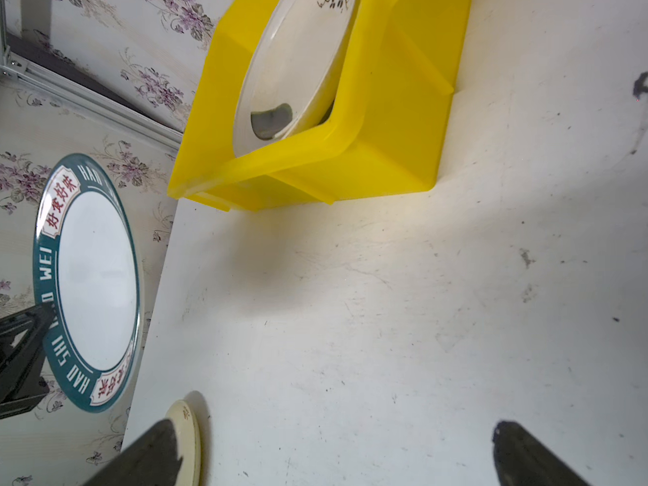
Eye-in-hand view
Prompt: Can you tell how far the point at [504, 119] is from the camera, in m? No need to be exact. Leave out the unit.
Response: 0.20

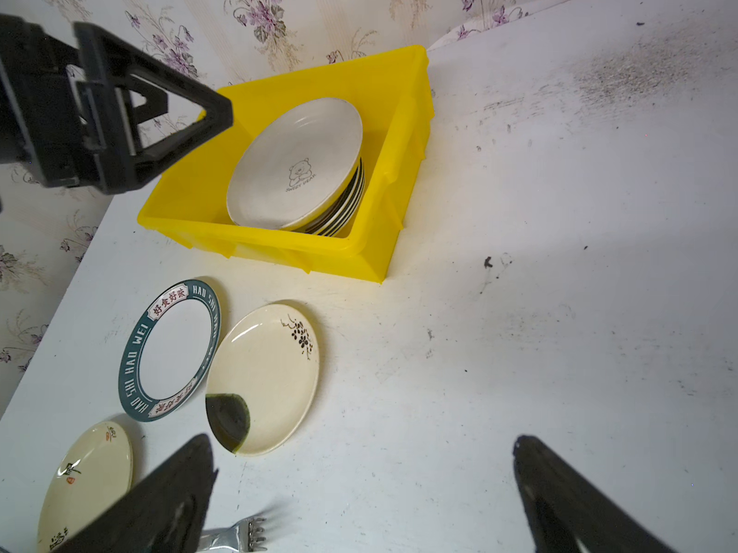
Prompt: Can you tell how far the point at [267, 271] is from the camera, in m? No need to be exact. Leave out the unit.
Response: 0.43

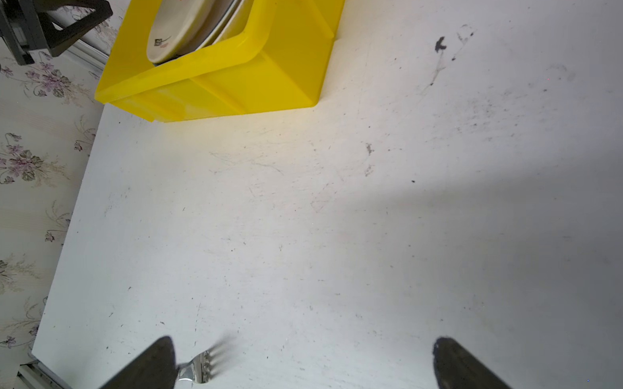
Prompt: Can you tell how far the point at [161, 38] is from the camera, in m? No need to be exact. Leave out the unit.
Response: 0.32

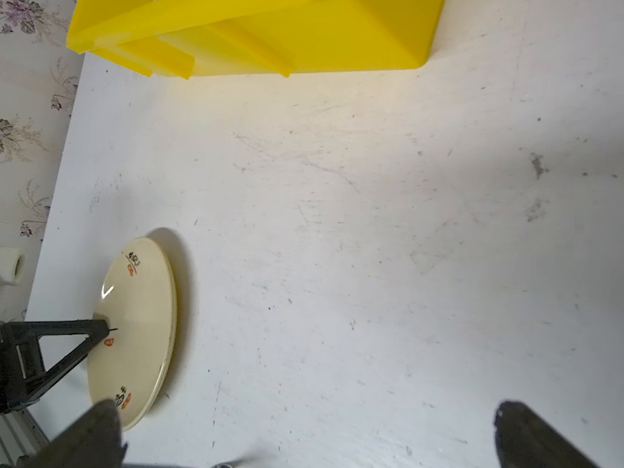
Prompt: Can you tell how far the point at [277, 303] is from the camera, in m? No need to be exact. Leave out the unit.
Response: 0.25

